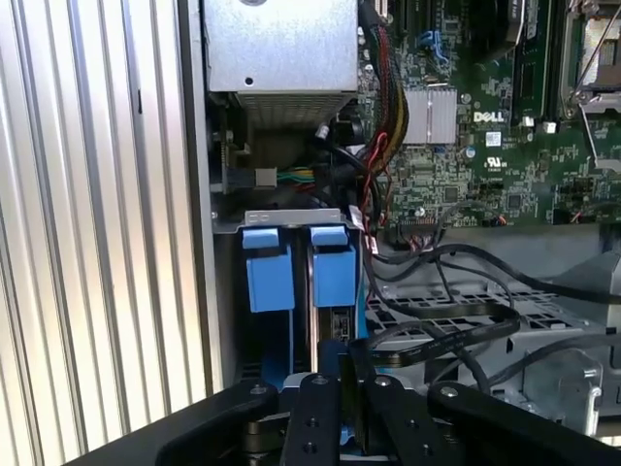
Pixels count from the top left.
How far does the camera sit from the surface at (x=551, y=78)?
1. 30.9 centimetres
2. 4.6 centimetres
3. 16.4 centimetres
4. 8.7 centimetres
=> 1
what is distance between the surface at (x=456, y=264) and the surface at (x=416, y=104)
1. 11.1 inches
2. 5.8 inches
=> 2
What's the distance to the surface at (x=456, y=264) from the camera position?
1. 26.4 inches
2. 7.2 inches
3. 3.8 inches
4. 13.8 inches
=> 4
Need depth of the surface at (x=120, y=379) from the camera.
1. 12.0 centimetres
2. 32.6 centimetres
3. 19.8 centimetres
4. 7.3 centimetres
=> 2
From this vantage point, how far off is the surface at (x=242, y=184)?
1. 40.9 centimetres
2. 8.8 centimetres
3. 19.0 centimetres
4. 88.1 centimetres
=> 3
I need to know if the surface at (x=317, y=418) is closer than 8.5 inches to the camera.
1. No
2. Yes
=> 2
